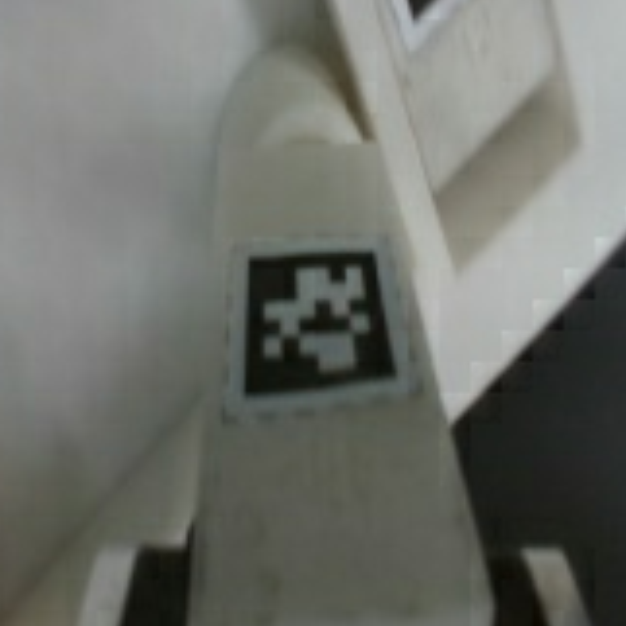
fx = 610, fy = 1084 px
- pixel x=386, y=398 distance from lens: 8 centimetres
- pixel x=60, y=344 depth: 15 centimetres
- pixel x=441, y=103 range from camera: 13 centimetres
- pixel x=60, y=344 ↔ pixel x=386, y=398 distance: 10 centimetres
